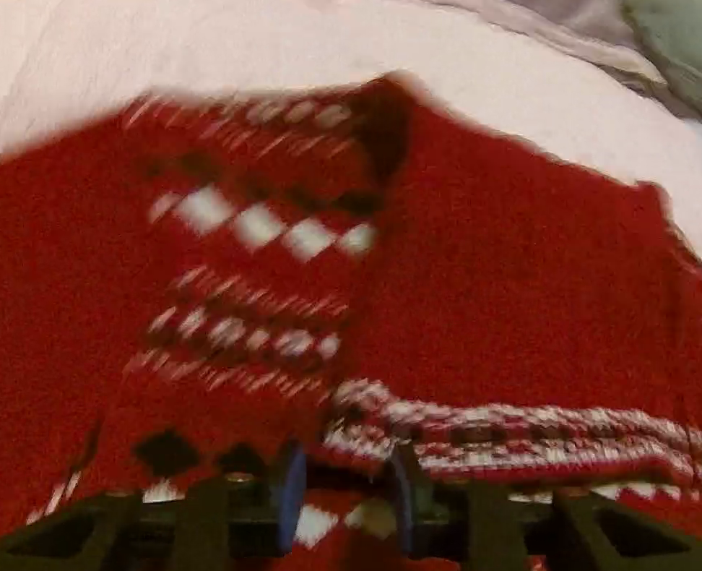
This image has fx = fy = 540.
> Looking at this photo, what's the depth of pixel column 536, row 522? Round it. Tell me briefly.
I'd estimate 0.09m.
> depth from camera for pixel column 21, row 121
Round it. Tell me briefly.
Its depth is about 0.17m.
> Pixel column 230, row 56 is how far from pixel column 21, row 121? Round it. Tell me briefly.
Straight line: 0.10m.
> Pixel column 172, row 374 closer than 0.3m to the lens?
Yes
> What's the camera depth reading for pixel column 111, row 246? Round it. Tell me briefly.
Roughly 0.16m from the viewpoint.
